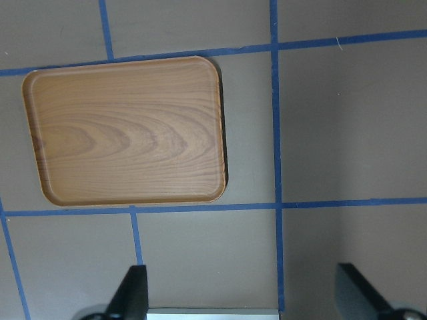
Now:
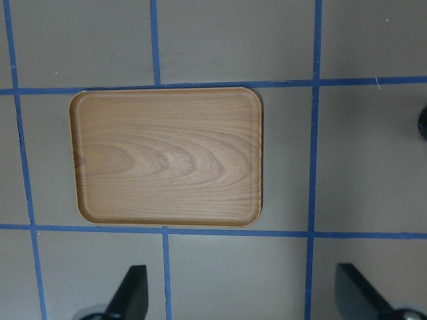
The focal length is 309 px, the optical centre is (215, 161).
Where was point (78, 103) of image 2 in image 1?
[31, 84]
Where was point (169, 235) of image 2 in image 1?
[137, 214]
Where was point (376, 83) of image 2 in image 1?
[337, 43]
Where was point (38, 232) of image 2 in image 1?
[7, 218]
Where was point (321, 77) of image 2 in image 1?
[279, 41]
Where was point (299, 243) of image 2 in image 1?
[268, 215]
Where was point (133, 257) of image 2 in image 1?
[104, 239]
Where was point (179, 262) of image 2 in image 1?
[149, 240]
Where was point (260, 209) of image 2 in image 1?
[225, 182]
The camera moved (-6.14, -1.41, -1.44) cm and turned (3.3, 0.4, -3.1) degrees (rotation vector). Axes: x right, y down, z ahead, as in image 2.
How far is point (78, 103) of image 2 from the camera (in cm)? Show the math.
Match in image 1: (31, 84)
Lens distortion: small
Without the rotation = (31, 84) rotated by (-3.3, -0.4, 3.1) degrees = (34, 93)
Parallax in x = 34 - 78 = -44 px
Pixels from centre = 34 - 215 = -181 px
Depth = (focal length * move right - pixels from centre * move ahead) / parallax = (309 * (-6.14) - (-181) * (-1.44)) / (-44) = (-1897.26 - 260.64) / (-44) = -2157.9 / (-44) = 49.0 cm
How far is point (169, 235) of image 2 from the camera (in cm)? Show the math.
Match in image 1: (137, 214)
Lens distortion: small
Without the rotation = (137, 214) rotated by (-3.3, -0.4, 3.1) degrees = (131, 228)
Parallax in x = 131 - 169 = -38 px
Pixels from centre = 131 - 215 = -84 px
Depth = (focal length * move right - pixels from centre * move ahead) / parallax = (309 * (-6.14) - (-84) * (-1.44)) / (-38) = (-1897.26 - 120.96) / (-38) = -2018.22 / (-38) = 53.1 cm
